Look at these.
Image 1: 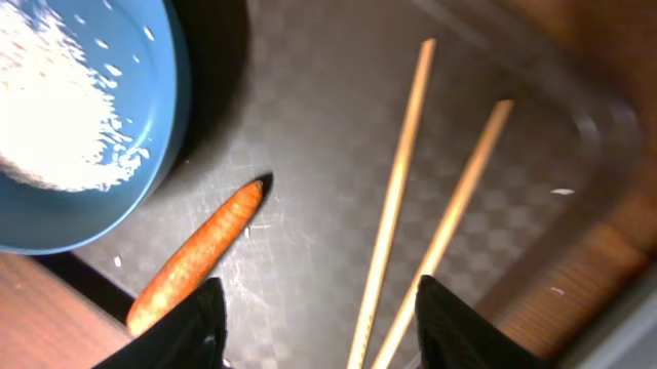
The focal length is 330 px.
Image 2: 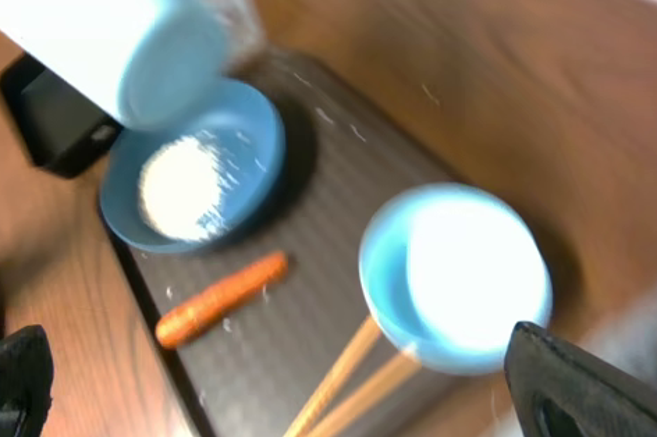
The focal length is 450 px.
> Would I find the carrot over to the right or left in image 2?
Left
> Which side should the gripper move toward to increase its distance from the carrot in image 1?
Right
